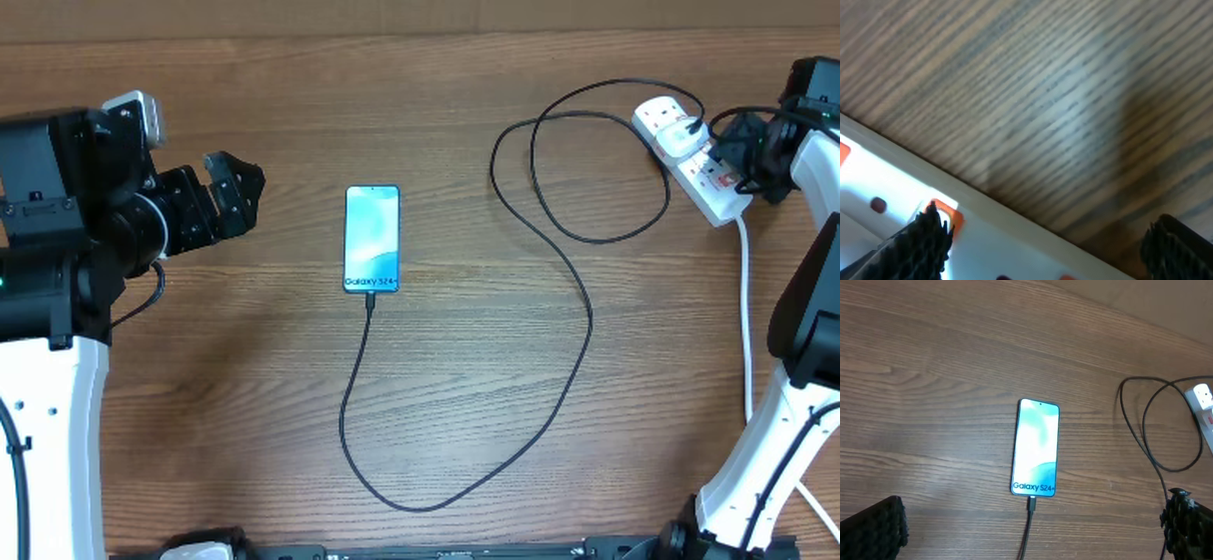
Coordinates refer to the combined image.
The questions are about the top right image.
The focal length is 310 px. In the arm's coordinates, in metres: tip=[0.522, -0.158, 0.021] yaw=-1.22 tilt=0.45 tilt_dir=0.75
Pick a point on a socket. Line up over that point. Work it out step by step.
Socket: at (860, 208)
Where the gripper would land: (1066, 205)
Error right in the image ≈ -0.073 m
Error up in the image ≈ 0.001 m
Image right, in the arm's axes = (cos(yaw), sin(yaw)) = (cos(-1.22), sin(-1.22)) = (0.344, -0.939)
Image up, in the arm's axes = (-sin(yaw), cos(yaw)) = (0.939, 0.344)
Move = error right × image right + error up × image up = -0.073 × (0.344, -0.939) + 0.001 × (0.939, 0.344) = (-0.024, 0.069) m
New position = tip + move = (0.522, -0.158) + (-0.024, 0.069) = (0.498, -0.089) m
Distance to move = √((-0.024)² + 0.069²) = 0.073 m
Already lined up (within 0.02 m)? 0.073 ≥ 0.02, so no
